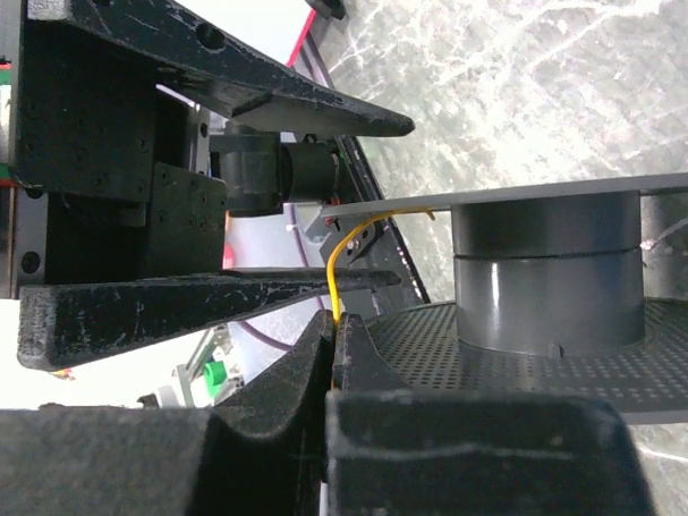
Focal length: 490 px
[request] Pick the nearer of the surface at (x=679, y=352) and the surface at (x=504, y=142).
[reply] the surface at (x=679, y=352)
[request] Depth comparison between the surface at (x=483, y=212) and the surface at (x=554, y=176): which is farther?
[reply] the surface at (x=554, y=176)
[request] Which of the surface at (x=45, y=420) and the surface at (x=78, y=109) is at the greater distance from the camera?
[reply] the surface at (x=78, y=109)
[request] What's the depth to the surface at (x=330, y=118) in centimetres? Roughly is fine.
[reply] about 18 cm
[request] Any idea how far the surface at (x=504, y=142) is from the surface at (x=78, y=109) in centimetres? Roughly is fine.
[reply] about 29 cm
